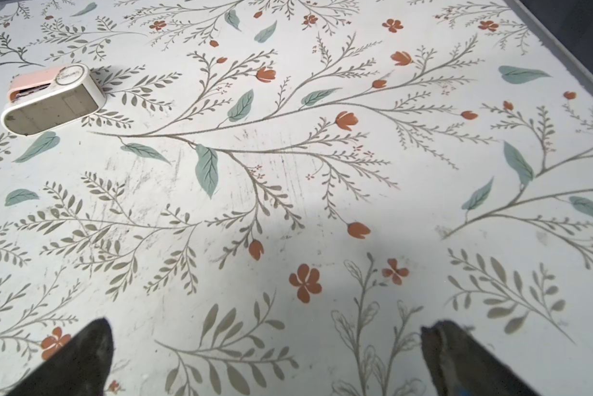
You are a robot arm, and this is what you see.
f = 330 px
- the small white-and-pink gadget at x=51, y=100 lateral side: left
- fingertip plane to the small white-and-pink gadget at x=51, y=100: 15.5 cm
